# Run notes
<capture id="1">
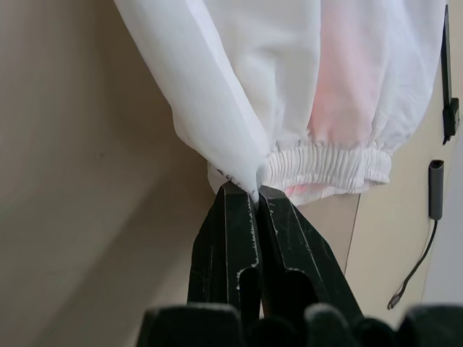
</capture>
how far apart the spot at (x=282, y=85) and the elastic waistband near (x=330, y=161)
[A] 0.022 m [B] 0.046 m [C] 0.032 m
B

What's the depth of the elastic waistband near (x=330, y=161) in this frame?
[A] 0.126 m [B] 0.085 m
A

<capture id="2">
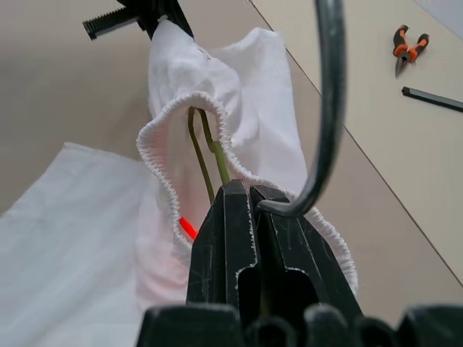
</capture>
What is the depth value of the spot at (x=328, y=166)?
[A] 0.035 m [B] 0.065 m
B

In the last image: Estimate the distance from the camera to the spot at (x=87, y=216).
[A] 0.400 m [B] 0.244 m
B

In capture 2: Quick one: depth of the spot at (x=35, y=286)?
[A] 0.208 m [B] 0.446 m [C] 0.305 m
A

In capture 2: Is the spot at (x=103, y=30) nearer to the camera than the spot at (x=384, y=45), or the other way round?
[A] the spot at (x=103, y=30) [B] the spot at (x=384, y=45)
A

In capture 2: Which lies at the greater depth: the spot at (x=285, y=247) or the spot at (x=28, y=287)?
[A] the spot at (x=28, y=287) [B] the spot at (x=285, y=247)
A

